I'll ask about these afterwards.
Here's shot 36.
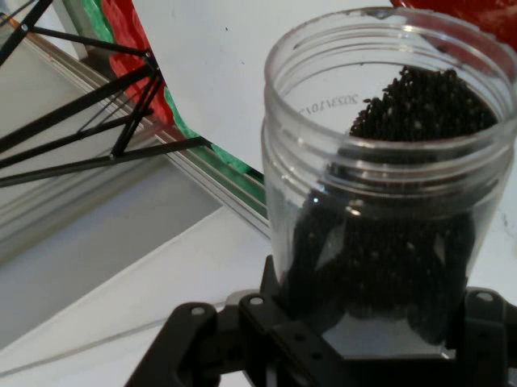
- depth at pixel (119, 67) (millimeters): 1139
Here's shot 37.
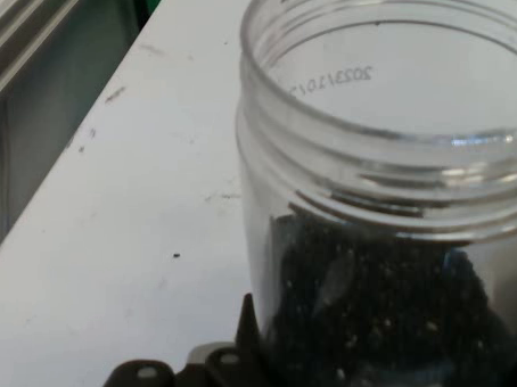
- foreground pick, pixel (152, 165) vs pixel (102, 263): pixel (102, 263)
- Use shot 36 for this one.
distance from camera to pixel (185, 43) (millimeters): 607
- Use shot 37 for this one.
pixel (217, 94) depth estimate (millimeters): 431
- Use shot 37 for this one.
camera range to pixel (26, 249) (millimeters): 341
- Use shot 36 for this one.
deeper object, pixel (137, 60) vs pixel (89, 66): pixel (89, 66)
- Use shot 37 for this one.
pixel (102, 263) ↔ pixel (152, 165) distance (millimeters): 74
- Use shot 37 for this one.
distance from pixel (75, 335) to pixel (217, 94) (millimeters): 188
